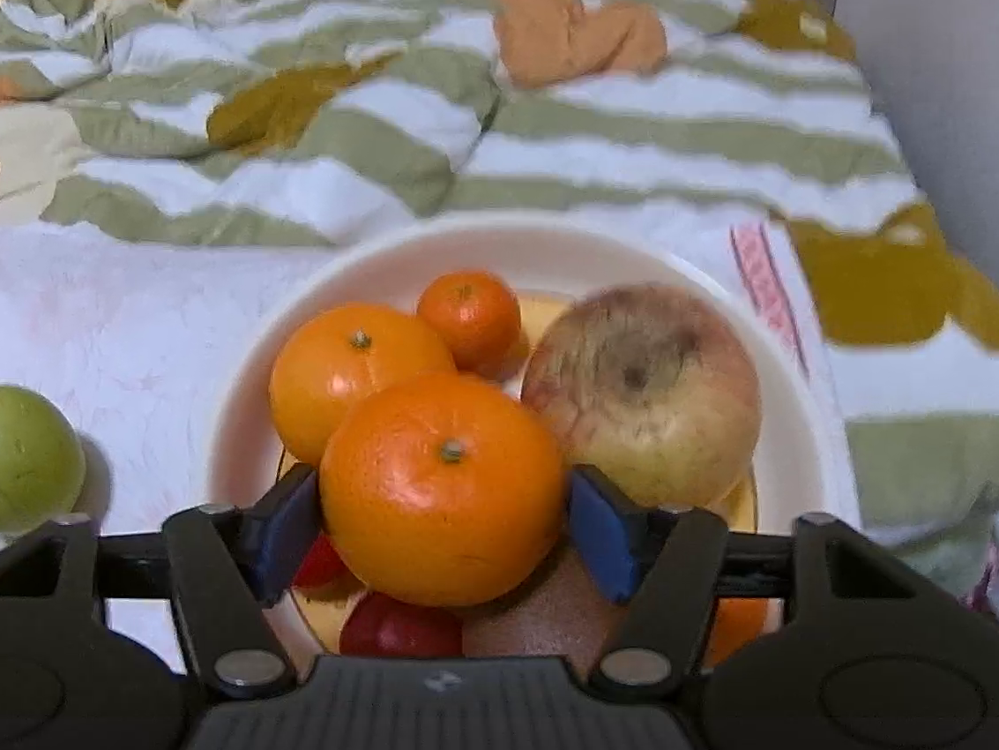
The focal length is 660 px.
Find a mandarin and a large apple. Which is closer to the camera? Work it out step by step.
Mandarin: pixel (443, 481), depth ≈ 12.1 cm
Large apple: pixel (644, 381), depth ≈ 17.0 cm
Compare the depths: 12.1 < 17.0
Closer: mandarin
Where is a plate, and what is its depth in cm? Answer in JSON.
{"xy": [546, 258], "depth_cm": 25.0}
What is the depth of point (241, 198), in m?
0.540
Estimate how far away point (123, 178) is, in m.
0.624
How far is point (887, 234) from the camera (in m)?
0.426
